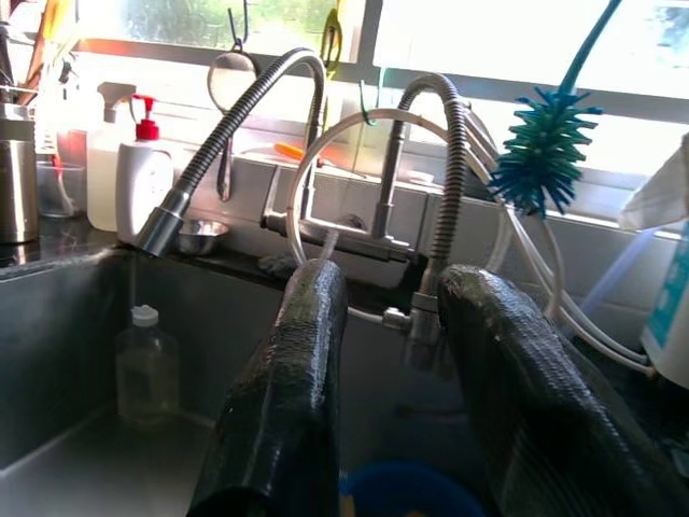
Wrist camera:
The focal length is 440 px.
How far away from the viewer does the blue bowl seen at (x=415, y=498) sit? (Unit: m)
Roughly 0.481 metres
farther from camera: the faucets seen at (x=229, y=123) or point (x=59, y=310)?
Point (x=59, y=310)
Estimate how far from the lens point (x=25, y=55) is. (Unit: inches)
Roughly 23.4 inches
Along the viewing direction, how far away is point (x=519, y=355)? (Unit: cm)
Roughly 6.4 centimetres
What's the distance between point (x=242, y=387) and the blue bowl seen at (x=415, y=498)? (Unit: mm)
Roughly 502 millimetres
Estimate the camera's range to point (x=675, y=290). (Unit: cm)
Roughly 35.5 centimetres
